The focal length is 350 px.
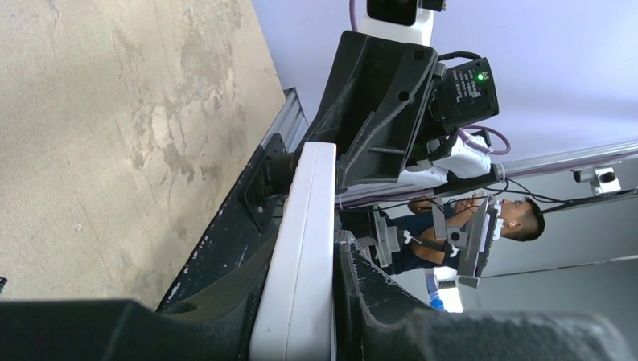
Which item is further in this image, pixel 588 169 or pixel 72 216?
pixel 588 169

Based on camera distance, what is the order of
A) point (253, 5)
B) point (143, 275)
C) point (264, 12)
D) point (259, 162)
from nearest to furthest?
1. point (143, 275)
2. point (259, 162)
3. point (253, 5)
4. point (264, 12)

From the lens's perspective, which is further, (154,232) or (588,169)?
(588,169)

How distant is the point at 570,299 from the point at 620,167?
2680 millimetres

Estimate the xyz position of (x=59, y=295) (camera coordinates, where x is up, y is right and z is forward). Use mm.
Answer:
(-72, -162, 220)

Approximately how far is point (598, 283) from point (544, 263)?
41.5cm

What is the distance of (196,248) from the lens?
0.357m

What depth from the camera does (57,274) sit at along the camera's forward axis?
0.222 metres

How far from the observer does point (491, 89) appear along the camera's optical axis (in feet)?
0.980

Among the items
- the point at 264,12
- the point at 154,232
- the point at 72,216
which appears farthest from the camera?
the point at 264,12

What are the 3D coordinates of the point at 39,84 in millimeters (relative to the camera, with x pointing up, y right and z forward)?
(63, -184, 232)

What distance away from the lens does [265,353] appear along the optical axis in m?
0.077

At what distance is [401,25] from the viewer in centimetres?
26.6

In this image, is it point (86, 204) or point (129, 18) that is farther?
point (129, 18)

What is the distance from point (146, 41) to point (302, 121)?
477 mm

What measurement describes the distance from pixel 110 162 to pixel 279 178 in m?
0.259

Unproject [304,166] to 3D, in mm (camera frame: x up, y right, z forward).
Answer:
(7, -7, 167)

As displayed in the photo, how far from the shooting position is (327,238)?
116 millimetres

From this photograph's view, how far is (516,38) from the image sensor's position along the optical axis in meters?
0.639

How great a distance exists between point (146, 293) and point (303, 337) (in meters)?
0.252

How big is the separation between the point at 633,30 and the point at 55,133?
0.873 m

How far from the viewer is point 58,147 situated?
236 mm

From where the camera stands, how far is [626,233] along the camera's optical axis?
2.783 m
